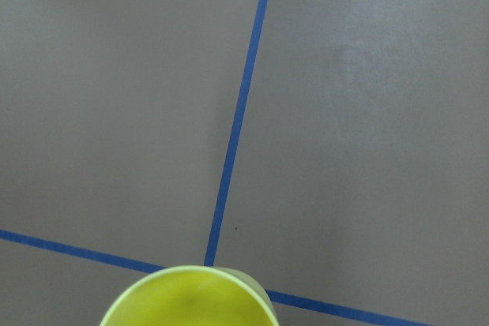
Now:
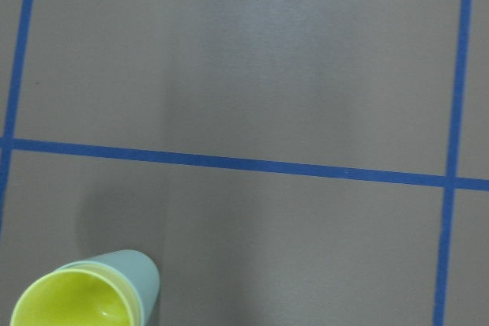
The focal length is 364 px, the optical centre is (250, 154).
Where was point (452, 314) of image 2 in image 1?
out of view
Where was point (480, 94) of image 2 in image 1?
out of view
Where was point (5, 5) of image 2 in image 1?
[213, 155]
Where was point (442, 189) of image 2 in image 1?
out of view
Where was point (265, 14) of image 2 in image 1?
[461, 182]
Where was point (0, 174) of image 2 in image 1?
hidden
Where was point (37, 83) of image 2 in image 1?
[237, 228]
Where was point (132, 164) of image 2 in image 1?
[321, 318]
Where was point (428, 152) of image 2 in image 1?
out of view
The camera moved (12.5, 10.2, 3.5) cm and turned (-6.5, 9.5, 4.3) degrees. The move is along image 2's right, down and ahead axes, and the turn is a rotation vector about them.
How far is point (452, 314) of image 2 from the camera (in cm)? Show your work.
Same point in image 1: out of view, so can't triangulate
Depth by eye ≈ 32.4 cm
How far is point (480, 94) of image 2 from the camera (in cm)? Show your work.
Same point in image 1: out of view, so can't triangulate
Depth by eye ≈ 33.1 cm
